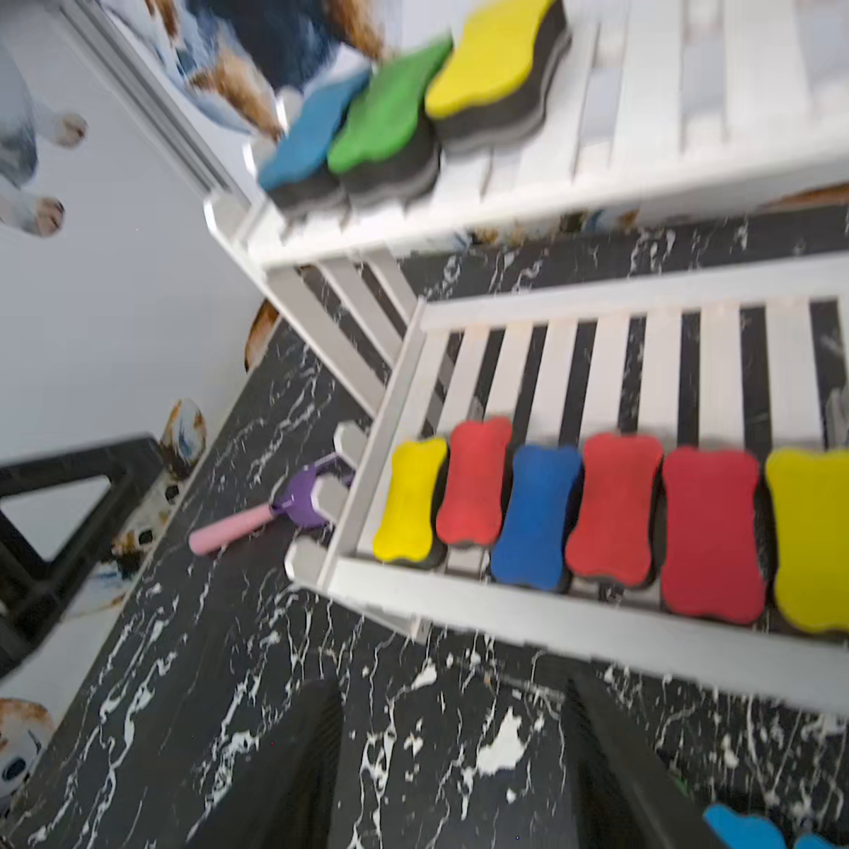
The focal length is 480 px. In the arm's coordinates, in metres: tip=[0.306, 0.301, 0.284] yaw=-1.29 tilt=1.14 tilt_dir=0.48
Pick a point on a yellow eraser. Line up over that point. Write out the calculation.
Yellow eraser: at (835, 579)
Spot straight below the gripper: (624, 772)
Error right in the image ~ 0.104 m
Error up in the image ~ 0.049 m
Image right, in the arm's axes = (cos(yaw), sin(yaw)) = (cos(-1.29), sin(-1.29)) = (0.277, -0.961)
Image up, in the arm's axes = (-sin(yaw), cos(yaw)) = (0.961, 0.277)
Move = error right * image right + error up * image up = 0.104 * (0.277, -0.961) + 0.049 * (0.961, 0.277) = (0.076, -0.086) m
New position = tip + move = (0.306, 0.301) + (0.076, -0.086) = (0.382, 0.215) m
Length of the move = sqrt(0.076**2 + (-0.086)**2) = 0.115 m
Lined up before moving (within 0.02 m)? 0.115 >= 0.02, so no
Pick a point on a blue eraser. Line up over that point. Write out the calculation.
Blue eraser: at (547, 470)
Spot straight below the gripper: (624, 772)
Error right in the image ~ 0.002 m
Error up in the image ~ 0.114 m
Image right, in the arm's axes = (cos(yaw), sin(yaw)) = (cos(-1.29), sin(-1.29)) = (0.277, -0.961)
Image up, in the arm's axes = (-sin(yaw), cos(yaw)) = (0.961, 0.277)
Move = error right * image right + error up * image up = 0.002 * (0.277, -0.961) + 0.114 * (0.961, 0.277) = (0.110, 0.030) m
New position = tip + move = (0.306, 0.301) + (0.110, 0.030) = (0.416, 0.331) m
Length of the move = sqrt(0.110**2 + 0.030**2) = 0.114 m
Lined up before moving (within 0.02 m)? 0.114 >= 0.02, so no
